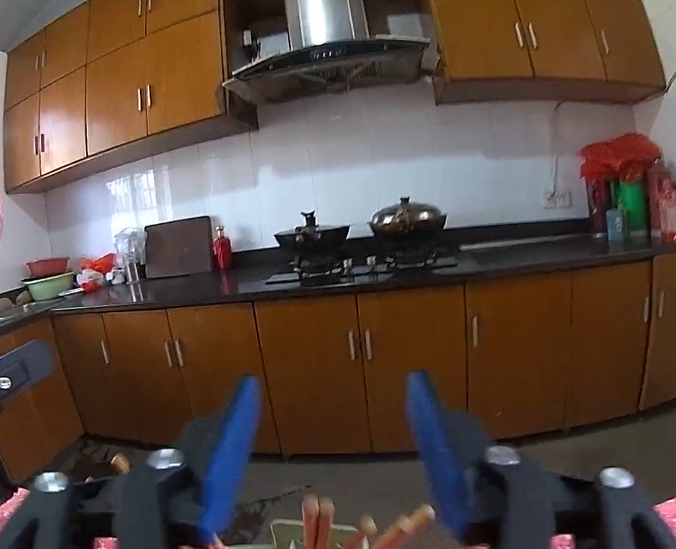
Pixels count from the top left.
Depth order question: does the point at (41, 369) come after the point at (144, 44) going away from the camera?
No.
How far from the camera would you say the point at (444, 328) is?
Depth: 4 feet.
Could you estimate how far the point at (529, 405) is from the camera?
Looks like 5 feet.
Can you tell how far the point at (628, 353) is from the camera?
4 feet from the camera.
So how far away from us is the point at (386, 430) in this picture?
5 feet from the camera.
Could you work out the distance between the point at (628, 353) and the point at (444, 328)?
It comes to 3 feet.
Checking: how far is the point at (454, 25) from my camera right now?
4 feet.
